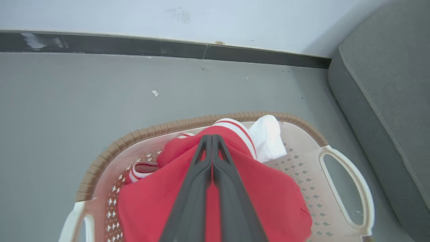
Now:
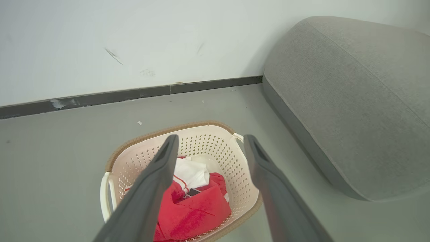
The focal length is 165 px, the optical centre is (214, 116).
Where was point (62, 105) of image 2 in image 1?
[41, 44]
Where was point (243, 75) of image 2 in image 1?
[305, 52]
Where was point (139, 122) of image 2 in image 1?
[155, 92]
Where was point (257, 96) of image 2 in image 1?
[316, 85]
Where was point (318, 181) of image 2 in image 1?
[385, 219]
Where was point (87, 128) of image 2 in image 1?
[73, 87]
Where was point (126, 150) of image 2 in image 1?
[132, 155]
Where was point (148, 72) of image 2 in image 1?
[181, 13]
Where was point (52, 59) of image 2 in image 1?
out of view
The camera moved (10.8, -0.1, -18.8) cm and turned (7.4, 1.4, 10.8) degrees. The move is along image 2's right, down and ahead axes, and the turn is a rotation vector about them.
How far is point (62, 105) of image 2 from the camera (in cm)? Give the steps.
Match in image 1: (41, 44)
Lens distortion: too large to triangulate
Depth by eye ≈ 49.3 cm
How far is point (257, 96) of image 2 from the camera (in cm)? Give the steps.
Match in image 1: (316, 85)
Lens distortion: small
Corrected for the turn = (316, 85) rotated by (-7.4, -1.4, -10.8) degrees = (303, 89)
Disparity in x = 303 - 257 = 46 px
Pixels from centre = 303 - 214 = 89 px
Depth = (focal length · move right - pixels from centre · move ahead) / disparity = (165 · 10.8 - 89 · (-18.8)) / 46 = (1782 - (-1673.2)) / 46 = 3455.2 / 46 = 75.1 cm
